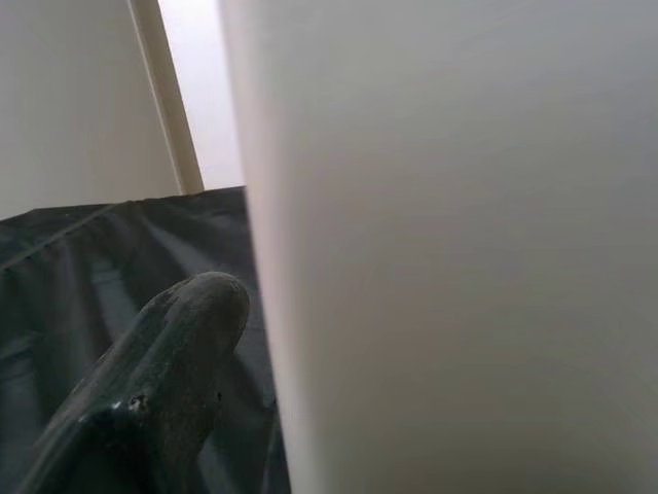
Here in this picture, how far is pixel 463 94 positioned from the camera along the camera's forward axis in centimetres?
6.7

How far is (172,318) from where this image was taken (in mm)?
64

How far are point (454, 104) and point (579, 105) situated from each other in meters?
0.018

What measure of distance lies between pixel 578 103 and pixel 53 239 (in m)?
0.576

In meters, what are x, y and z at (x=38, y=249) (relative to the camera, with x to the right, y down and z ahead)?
(-0.340, 0.011, 0.488)

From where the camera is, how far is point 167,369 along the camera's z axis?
0.066 metres

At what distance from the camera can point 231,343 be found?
0.085m

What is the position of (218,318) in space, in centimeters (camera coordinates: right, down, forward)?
(-1.9, 1.3, 7.2)

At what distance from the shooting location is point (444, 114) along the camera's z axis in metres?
0.067

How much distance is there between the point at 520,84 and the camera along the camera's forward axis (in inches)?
2.59

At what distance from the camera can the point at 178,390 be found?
6.7 cm

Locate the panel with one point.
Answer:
(452,248)

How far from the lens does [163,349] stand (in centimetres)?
6.6
